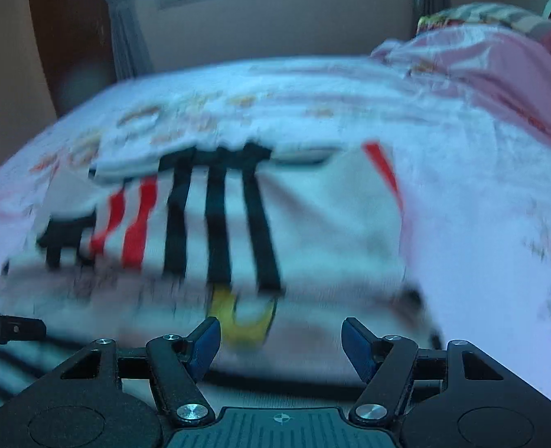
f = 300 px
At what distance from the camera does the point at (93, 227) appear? 27.6 centimetres
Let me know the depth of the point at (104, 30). 162.4 centimetres
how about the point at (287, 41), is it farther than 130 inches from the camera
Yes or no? no
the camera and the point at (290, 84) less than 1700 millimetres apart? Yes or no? yes
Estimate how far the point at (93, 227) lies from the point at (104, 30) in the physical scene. 222.8 centimetres
